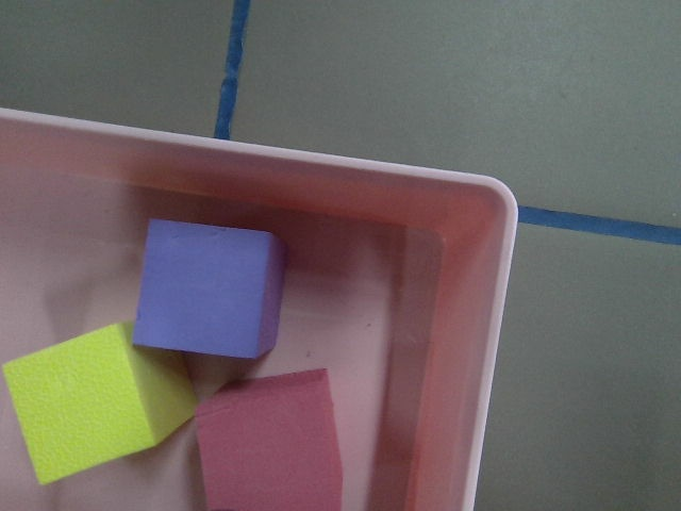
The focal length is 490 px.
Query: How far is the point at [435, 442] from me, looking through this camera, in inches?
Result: The camera is 10 inches from the point at [435, 442].
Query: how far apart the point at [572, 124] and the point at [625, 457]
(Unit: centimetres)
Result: Roughly 20 centimetres.
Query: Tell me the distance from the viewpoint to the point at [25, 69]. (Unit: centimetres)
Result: About 31 centimetres.
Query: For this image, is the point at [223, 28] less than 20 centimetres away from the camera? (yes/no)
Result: No
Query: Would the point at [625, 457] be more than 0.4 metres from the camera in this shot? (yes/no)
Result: No
